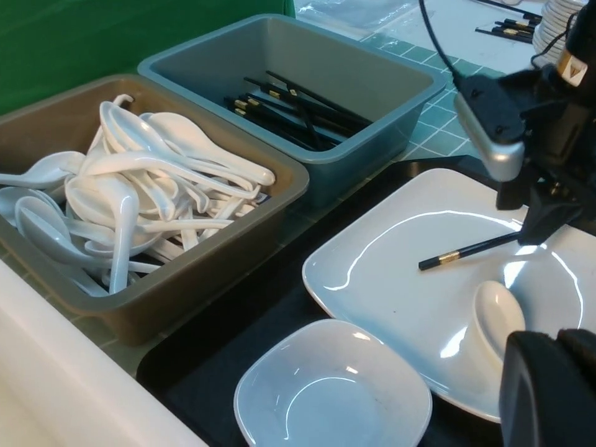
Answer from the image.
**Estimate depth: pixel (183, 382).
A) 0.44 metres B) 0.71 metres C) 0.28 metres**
A)

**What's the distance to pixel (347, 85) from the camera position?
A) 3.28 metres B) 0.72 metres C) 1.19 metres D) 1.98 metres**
B)

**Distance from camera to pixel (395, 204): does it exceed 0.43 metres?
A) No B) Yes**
B)

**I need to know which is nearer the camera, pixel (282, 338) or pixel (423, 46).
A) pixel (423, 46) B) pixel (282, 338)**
B)

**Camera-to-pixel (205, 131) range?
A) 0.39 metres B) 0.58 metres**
B)

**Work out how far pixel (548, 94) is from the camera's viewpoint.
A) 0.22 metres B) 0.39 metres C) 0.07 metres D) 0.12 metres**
B)

